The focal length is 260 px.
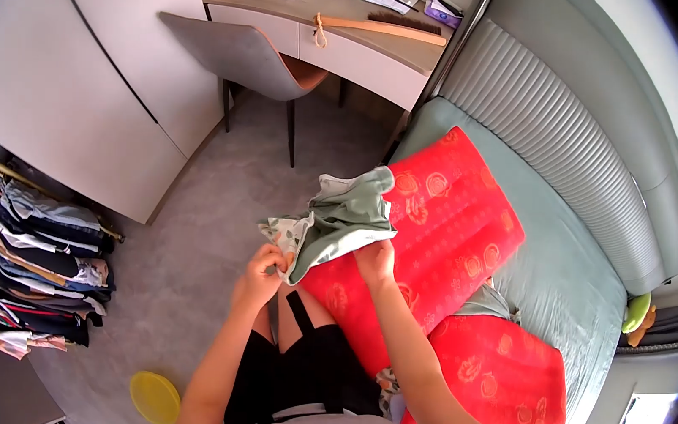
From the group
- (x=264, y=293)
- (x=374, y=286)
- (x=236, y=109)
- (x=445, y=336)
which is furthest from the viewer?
(x=236, y=109)

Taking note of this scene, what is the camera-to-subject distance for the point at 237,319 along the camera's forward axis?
379 mm

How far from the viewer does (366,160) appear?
134.2 cm

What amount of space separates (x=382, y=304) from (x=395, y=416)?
292 mm

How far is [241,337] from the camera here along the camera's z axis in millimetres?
380

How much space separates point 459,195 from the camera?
2.099ft

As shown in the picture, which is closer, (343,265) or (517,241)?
(343,265)

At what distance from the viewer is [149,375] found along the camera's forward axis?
2.109ft

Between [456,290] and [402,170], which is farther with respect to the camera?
[402,170]

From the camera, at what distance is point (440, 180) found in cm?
64.5

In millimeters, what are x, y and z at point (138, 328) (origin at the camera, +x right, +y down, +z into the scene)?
(-953, 559, 877)

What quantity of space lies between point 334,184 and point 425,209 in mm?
244

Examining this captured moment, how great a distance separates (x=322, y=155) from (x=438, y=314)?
0.984 metres

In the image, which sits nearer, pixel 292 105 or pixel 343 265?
pixel 343 265

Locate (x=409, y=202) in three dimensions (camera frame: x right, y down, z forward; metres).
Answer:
(0.173, -0.023, 0.621)

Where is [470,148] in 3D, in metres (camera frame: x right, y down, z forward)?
(0.387, -0.188, 0.679)

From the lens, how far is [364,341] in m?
0.547

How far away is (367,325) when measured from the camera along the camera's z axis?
536mm

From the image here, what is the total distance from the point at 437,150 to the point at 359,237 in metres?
0.378

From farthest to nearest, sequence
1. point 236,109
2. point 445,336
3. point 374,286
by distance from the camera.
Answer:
1. point 236,109
2. point 445,336
3. point 374,286

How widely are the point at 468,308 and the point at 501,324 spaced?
145 millimetres

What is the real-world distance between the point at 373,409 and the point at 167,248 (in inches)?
42.21

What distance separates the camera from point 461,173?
649 mm
